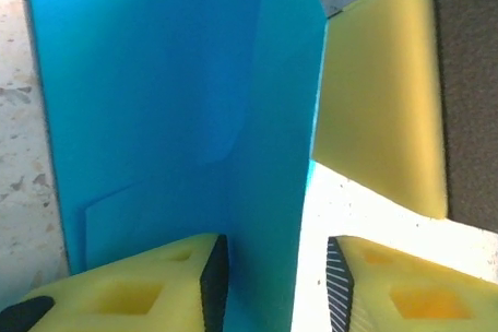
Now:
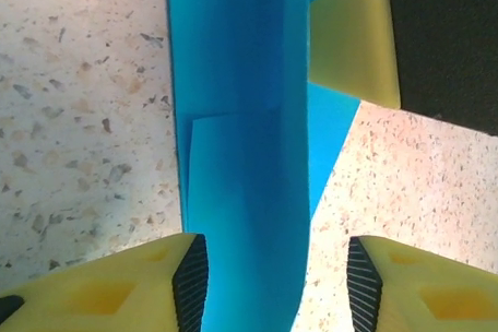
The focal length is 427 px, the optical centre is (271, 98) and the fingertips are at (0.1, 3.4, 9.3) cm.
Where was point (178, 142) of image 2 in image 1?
[67, 239]
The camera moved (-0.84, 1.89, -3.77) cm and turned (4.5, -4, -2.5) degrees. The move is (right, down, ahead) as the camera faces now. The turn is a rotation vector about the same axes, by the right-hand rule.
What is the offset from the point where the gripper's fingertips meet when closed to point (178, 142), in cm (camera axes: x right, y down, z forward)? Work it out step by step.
Match in image 1: (67, 239)
Lens distortion: small
With the camera's turn undone = (67, 239) rotated by (-4.5, 4, 2.5) degrees = (91, 264)
Disparity in y = 264 − 142 = 122 px
Pixels from centre = 264 − 98 = 166 px
Depth = (focal length × move down − pixels from centre × move ahead) / disparity = (427 × 1.89 − 166 × (-3.77)) / 122 = (807.03 − (-625.82)) / 122 = 1432.85 / 122 = 11.7 cm
Right of the camera = (x − centre x) × depth / focal length = (178 − 271) × 11.7 / 427 = -2.5 cm
Down from the camera = (y − centre y) × depth / focal length = (142 − 98) × 11.7 / 427 = 1.2 cm
From the fingertips = (right, down, depth) − fingertips = (-2.5, 1.2, 11.7) − (0.1, 3.4, 9.3) = (-2.6, -2.2, 2.4) cm
Between the fingers? no
